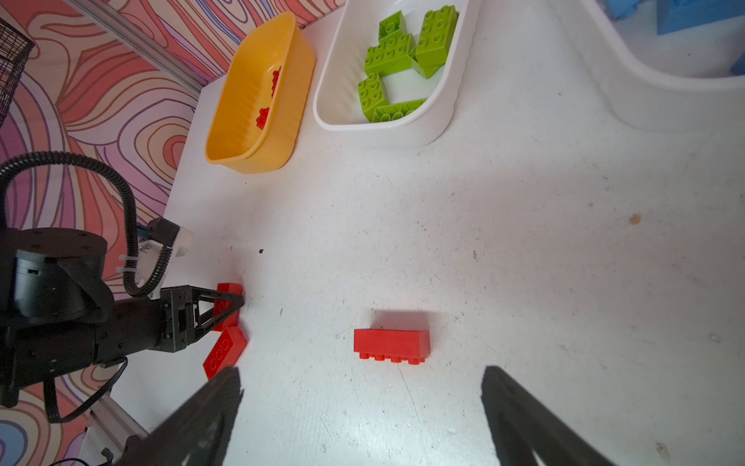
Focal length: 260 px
How long is a straight line from the fingertips to the white tub near [337, 110]?
Options: 31.5cm | 46.2cm | 67.8cm
31.5cm
How long is a straight line from the fingertips to the lime green lego near [438, 26]?
Options: 15.1cm | 31.6cm | 66.5cm | 139.7cm
31.6cm
How long is a straight line from the fingertips to the red lego near [397, 345]?
Options: 19.6cm | 14.0cm
14.0cm
How long is a straight line from the fingertips to the yellow tub near [252, 149]?
Options: 64.7cm | 9.6cm | 34.2cm | 18.1cm
34.2cm
